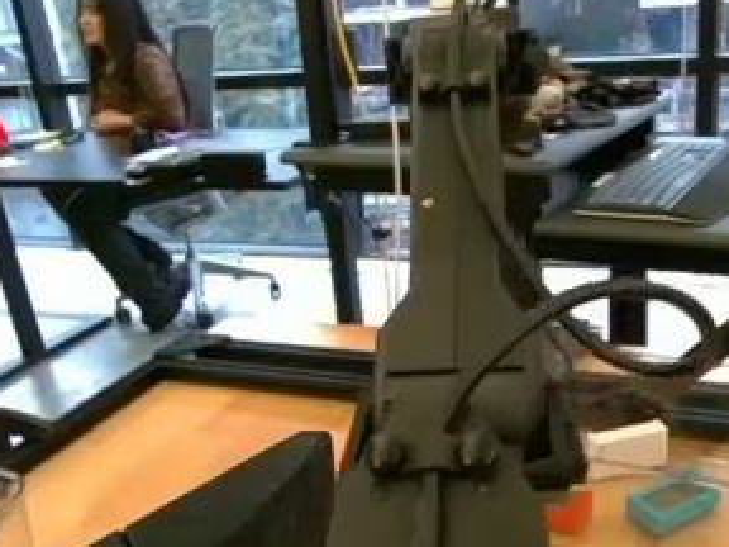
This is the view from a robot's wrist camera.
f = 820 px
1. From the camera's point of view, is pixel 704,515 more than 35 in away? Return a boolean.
false
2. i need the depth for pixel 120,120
roughly 318 cm
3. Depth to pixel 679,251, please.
roughly 101 cm
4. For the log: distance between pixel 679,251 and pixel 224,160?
roughly 150 cm
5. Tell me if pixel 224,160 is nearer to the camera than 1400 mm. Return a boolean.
false
